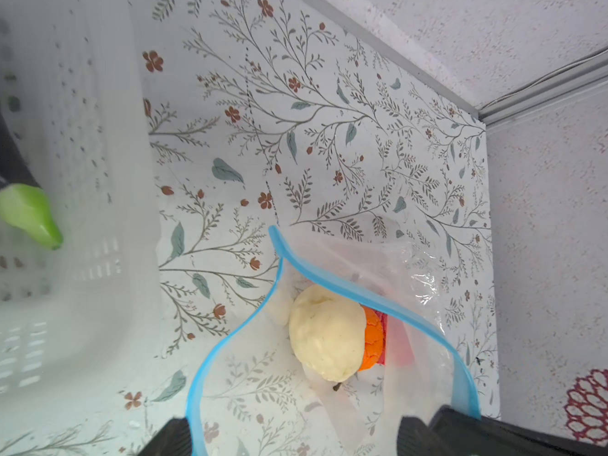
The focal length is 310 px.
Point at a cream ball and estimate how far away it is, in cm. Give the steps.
Position in the image: (327, 334)
Edges: (289, 317), (364, 351)
Apparent span = √((364 - 289)² + (351 - 317)²) = 82 px
True span ≈ 6.7 cm
Distance = focal length × true span / apparent span = 310 × 6.7 / 82 = 25.3 cm
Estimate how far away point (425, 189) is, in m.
0.472
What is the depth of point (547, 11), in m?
0.431
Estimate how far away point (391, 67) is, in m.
0.446
